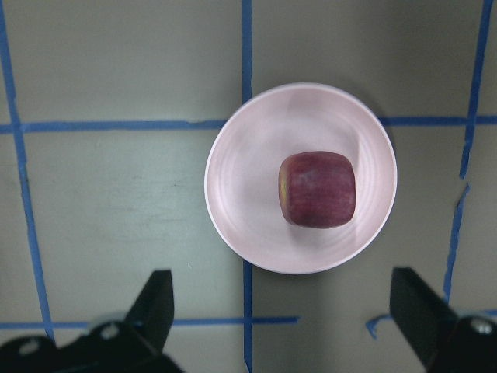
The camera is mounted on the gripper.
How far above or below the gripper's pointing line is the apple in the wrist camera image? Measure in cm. up by 0.9
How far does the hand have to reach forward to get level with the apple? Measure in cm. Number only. 16.7
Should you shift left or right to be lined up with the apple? right
